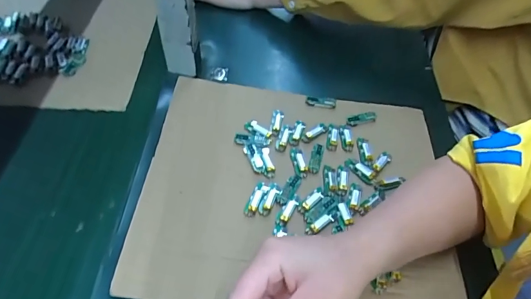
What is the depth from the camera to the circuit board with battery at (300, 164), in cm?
44.7
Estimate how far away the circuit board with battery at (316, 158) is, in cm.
45.3
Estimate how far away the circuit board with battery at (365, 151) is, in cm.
46.5
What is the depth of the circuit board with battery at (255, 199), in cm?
40.9
